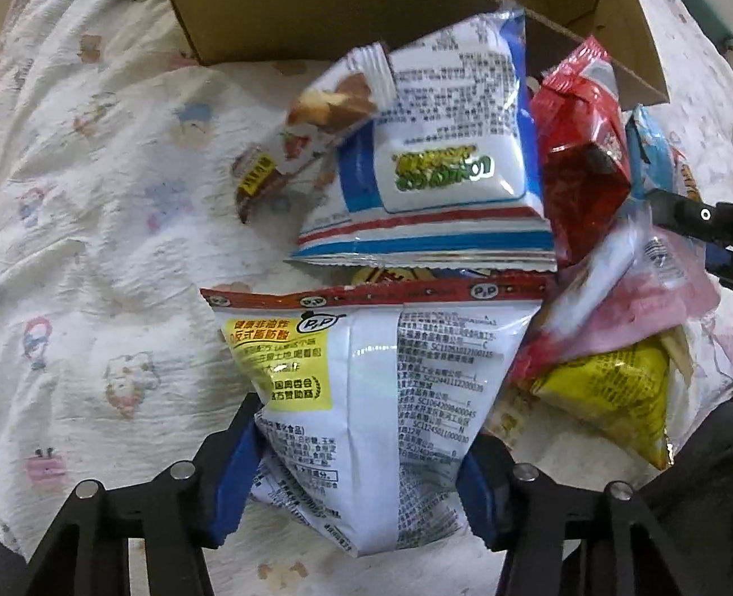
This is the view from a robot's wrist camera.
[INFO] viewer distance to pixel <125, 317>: 13 cm
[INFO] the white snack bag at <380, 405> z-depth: 8 cm
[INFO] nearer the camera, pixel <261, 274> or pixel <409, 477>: pixel <409, 477>
